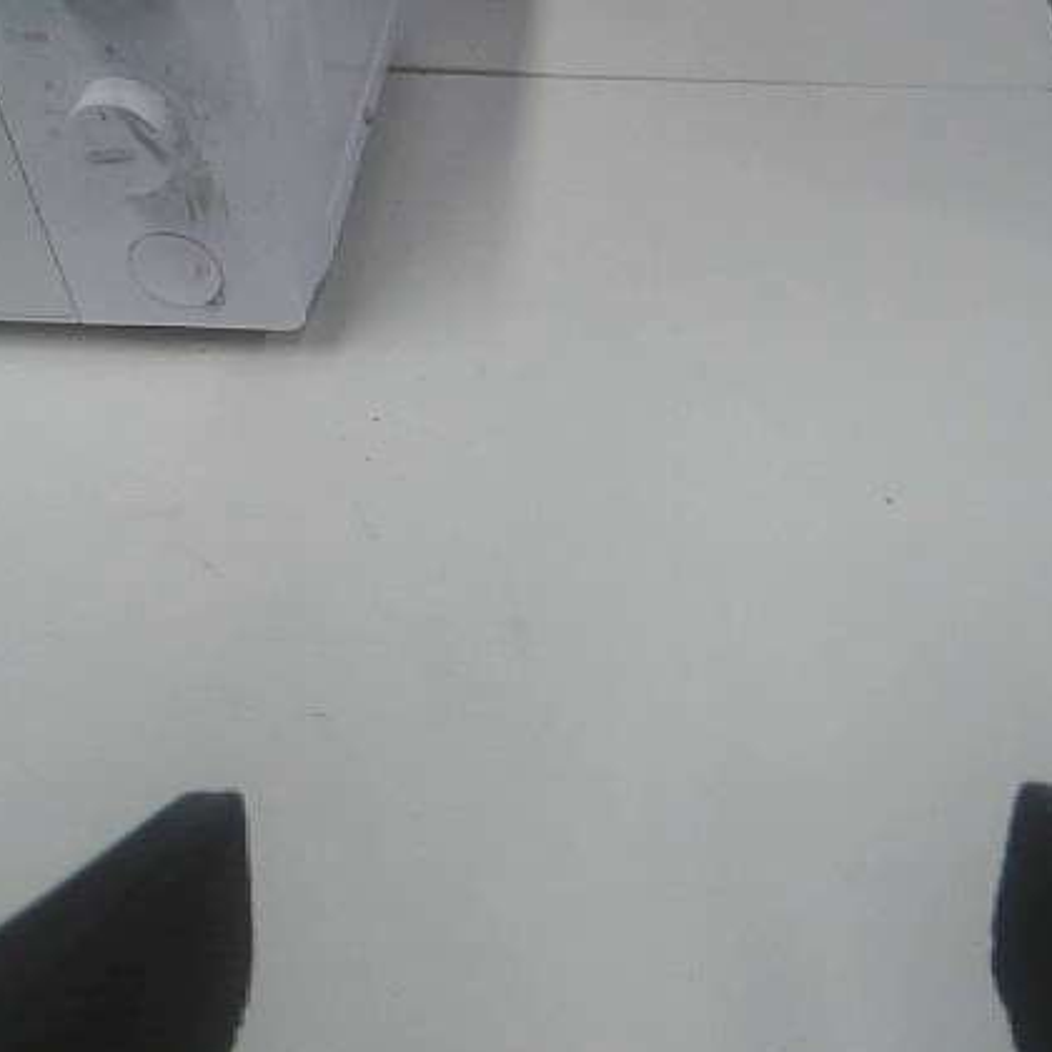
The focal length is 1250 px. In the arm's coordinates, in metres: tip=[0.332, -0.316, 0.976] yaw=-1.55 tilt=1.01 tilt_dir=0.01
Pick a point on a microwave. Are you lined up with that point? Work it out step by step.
Microwave: at (204, 151)
Going straight down, the gripper lands: below the picture
Gap right in the picture: about -0.144 m
Gap up in the picture: about 0.345 m
Picture right, in the arm's axes = (cos(yaw), sin(yaw)) = (cos(-1.55), sin(-1.55)) = (0.021, -1.000)
Picture up, in the arm's axes = (-sin(yaw), cos(yaw)) = (1.000, 0.021)
Move = gap right * picture right + gap up * picture up = -0.144 * (0.021, -1.000) + 0.345 * (1.000, 0.021) = (0.342, 0.151) m
New position = tip + move = (0.332, -0.316) + (0.342, 0.151) = (0.674, -0.165) m
Length of the move = sqrt(0.342^2 + 0.151^2) = 0.374 m
Lined up (within 0.02 m)? 0.374 >= 0.02, so no
